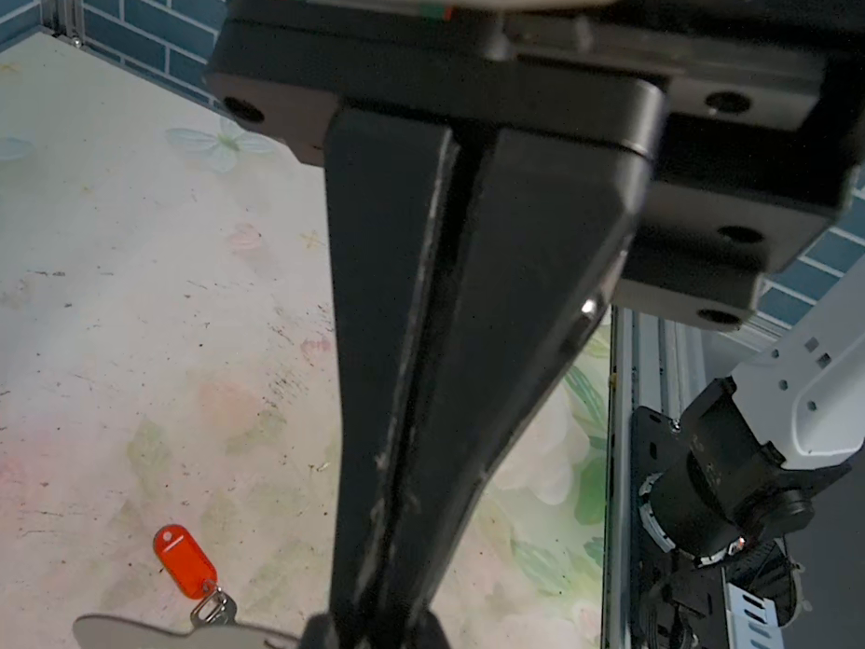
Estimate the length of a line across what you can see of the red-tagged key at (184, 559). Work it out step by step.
True size ~ 4.9 cm
Edge pixels: (161, 528), (209, 594)
Size in the image = sqrt((209 - 161)**2 + (594 - 528)**2) = 82 px
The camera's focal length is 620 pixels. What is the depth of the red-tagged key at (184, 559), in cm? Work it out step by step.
Distance from the camera = focal length * true size / size in the image = 620 * 4.9 / 82 = 37.0 cm
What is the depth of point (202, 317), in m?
0.52
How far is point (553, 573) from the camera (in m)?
0.46
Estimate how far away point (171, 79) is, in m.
0.80
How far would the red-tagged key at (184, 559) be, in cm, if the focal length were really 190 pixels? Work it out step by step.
Distance from the camera = focal length * true size / size in the image = 190 * 4.9 / 82 = 11.4 cm
